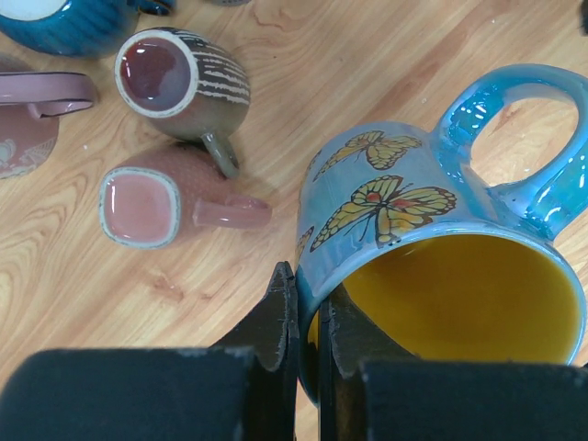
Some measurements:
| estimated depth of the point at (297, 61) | 27 cm. |
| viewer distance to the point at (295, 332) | 8 cm. |
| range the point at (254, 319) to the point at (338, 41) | 23 cm. |
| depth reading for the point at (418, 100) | 28 cm. |
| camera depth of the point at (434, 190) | 11 cm. |
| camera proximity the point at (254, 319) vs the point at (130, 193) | The point at (254, 319). |
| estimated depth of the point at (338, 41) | 27 cm. |
